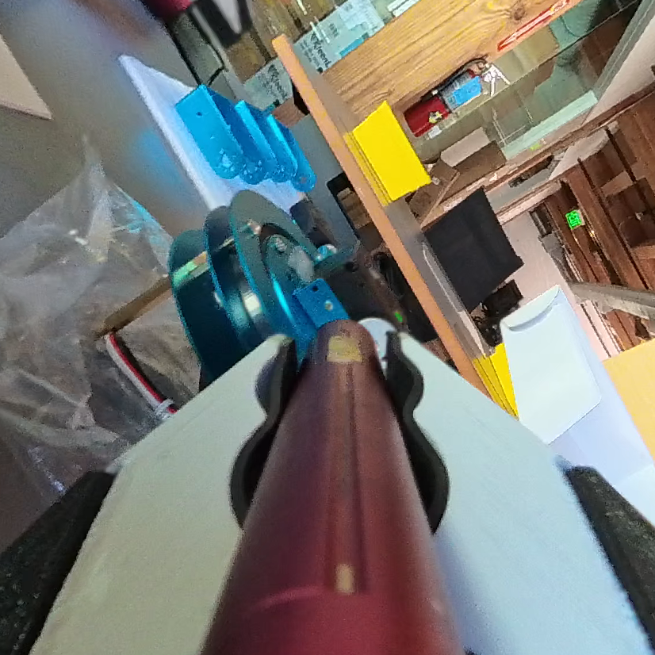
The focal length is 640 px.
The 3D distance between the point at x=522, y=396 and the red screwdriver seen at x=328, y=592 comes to 0.634 m.
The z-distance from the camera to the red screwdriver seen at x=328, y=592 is 0.053 m.
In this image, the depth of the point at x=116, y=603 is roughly 0.071 m.
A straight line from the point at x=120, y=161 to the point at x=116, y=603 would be 0.323 m long.
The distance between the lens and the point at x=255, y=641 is 0.048 m.
